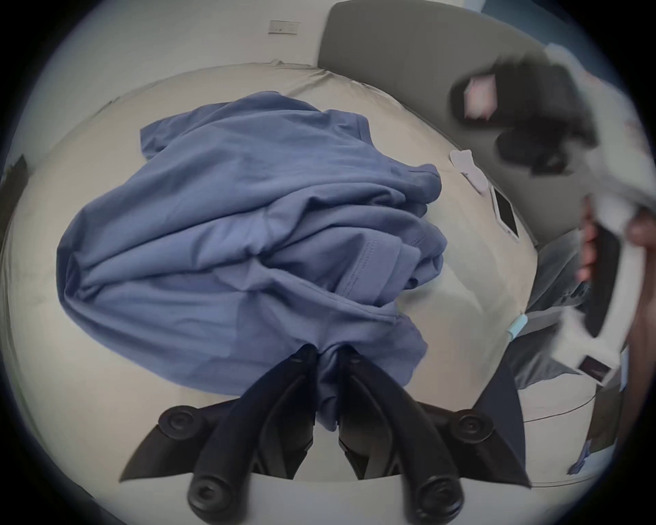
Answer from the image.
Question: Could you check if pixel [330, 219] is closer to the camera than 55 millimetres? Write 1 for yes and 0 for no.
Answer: 0

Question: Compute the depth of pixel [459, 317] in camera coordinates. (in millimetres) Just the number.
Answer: 159

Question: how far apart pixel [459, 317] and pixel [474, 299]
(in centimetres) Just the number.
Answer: 3.6

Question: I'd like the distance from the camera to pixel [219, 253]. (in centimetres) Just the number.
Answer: 10.5

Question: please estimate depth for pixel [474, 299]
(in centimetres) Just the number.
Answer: 17.2

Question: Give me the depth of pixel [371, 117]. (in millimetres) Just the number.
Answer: 330

